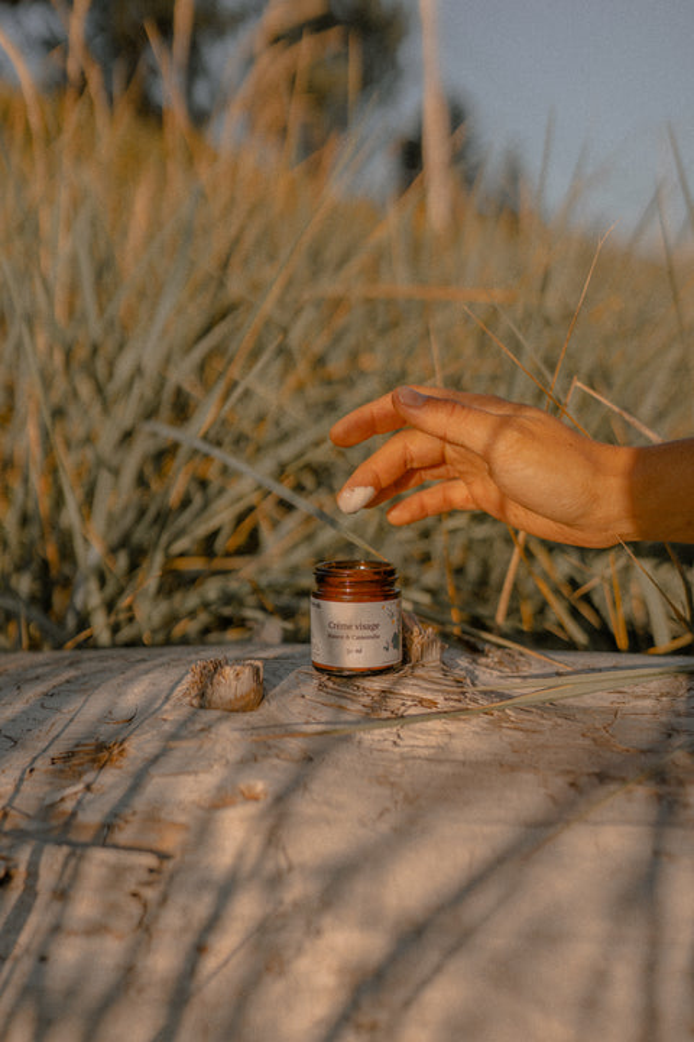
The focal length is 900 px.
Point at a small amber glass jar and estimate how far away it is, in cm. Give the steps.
Position in the image: (356, 617)
Opposite edges: (354, 560), (356, 672)
Apparent size = sqrt((356 - 354)^2 + (672 - 560)^2) = 112 px
Real size: about 5.9 cm
Depth = focal length * real size / apparent size = 900 * 5.9 / 112 = 47.4 cm
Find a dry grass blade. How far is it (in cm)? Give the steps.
Position in the image: (259, 481)
Opposite edges: (152, 420), (380, 553)
Apparent size = sqrt((380 - 152)^2 + (553 - 420)^2) = 264 px
Real size: about 15.5 cm
Depth = focal length * real size / apparent size = 900 * 15.5 / 264 = 52.8 cm
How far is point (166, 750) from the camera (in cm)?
40.8
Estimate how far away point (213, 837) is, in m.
0.365
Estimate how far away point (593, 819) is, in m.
0.358
